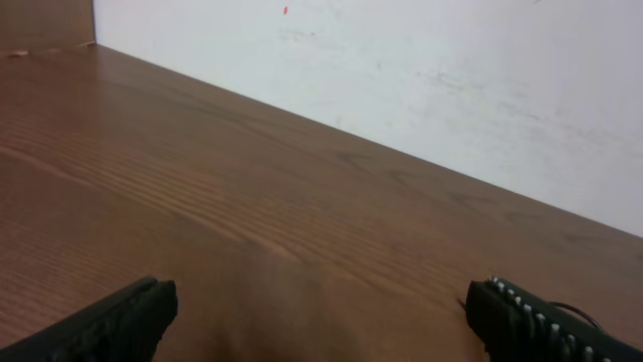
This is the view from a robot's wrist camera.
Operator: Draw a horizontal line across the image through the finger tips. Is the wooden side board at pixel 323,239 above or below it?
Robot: Above
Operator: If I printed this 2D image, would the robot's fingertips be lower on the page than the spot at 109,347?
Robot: No
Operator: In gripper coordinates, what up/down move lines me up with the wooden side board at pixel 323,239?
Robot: 5.7 in down
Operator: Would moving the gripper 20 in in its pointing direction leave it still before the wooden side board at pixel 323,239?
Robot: No
